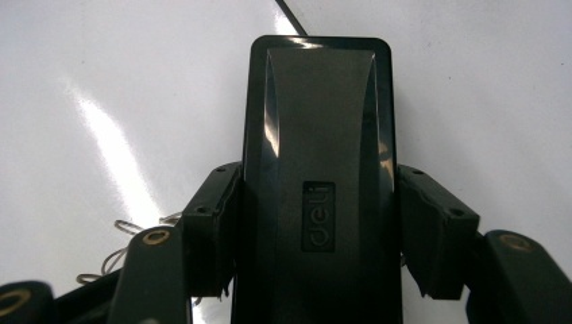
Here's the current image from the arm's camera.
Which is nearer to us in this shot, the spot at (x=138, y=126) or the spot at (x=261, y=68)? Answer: The spot at (x=261, y=68).
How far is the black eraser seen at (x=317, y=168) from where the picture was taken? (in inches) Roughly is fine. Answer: 3 in.
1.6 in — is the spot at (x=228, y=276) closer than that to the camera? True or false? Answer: False.
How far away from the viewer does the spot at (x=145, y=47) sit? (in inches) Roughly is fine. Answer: 5 in.
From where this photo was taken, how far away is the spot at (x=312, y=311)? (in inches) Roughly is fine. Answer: 3 in.
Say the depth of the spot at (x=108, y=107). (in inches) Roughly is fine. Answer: 5 in.
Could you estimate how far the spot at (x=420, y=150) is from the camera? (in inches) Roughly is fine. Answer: 5 in.
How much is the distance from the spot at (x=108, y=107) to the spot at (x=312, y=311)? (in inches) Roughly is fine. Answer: 5 in.
